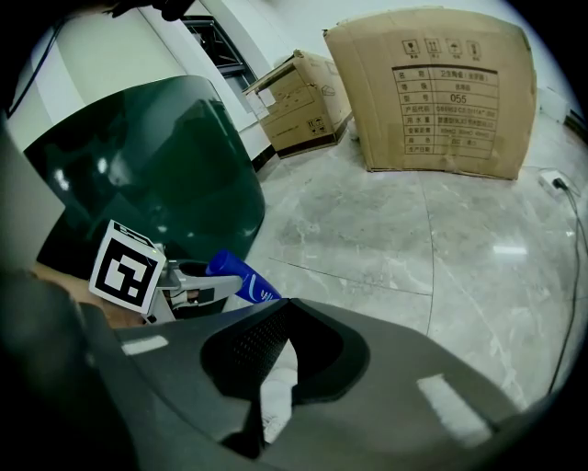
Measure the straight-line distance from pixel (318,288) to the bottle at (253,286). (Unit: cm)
13.7 cm
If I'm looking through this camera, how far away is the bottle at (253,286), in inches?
8.8 in
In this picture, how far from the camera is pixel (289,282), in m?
0.320 m
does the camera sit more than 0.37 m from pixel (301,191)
yes
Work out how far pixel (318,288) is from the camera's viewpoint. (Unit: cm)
28.1 cm
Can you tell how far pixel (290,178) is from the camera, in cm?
67.5 cm
